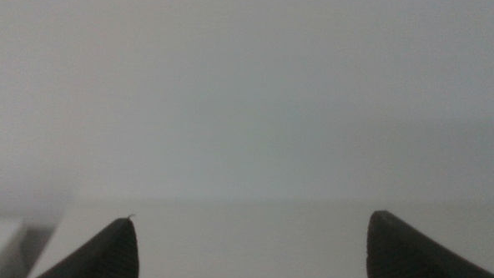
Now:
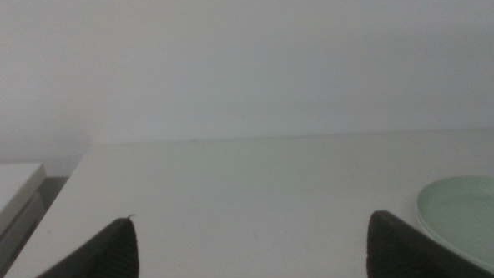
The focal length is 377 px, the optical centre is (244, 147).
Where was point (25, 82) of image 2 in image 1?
[14, 138]
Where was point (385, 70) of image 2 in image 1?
[363, 145]
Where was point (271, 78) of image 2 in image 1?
[256, 146]
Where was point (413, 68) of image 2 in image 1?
[389, 145]
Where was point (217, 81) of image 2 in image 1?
[203, 146]
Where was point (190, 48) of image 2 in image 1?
[180, 115]
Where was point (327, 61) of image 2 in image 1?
[309, 134]
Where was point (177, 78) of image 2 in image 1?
[165, 142]
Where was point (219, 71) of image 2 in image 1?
[206, 137]
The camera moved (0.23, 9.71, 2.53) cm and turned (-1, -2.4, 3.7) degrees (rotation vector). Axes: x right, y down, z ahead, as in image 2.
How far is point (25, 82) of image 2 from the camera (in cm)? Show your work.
Same point in image 1: (14, 138)
Lens distortion: small
Without the rotation = (14, 138) rotated by (1, 2.4, -3.7) degrees = (35, 146)
Shift in y = 146 − 82 = 64 px
Pixels from centre = 146 − 147 = -1 px
Depth = (focal length × move down − pixels from centre × move ahead) ÷ shift = (377 × 9.71 − (-1) × 2.53) ÷ 64 = (3660.67 − (-2.53)) ÷ 64 = 3663.2 ÷ 64 = 57.2 cm
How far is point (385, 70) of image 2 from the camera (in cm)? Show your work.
Same point in image 1: (363, 145)
Lens distortion: small
Without the rotation = (363, 145) rotated by (1, 2.4, -3.7) degrees = (380, 130)
Shift in y = 130 − 70 = 60 px
Pixels from centre = 130 − 147 = -17 px
Depth = (focal length × move down − pixels from centre × move ahead) ÷ shift = (377 × 9.71 − (-17) × 2.53) ÷ 60 = (3660.67 − (-43.01)) ÷ 60 = 3703.68 ÷ 60 = 61.7 cm
